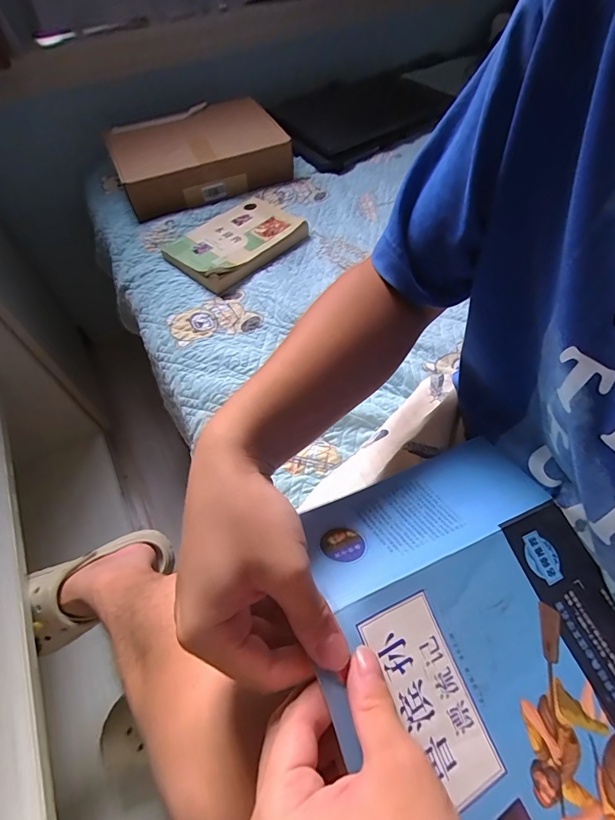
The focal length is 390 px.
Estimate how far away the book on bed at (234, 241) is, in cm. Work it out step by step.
Edge pixels: (162, 252), (308, 226)
Actual size ≈ 29.0 cm
Size in pixels = √((308 − 162)² + (252 − 226)²) = 148 px
Depth = focal length × actual size / size in pixels = 390 × 29.0 / 148 = 76.4 cm
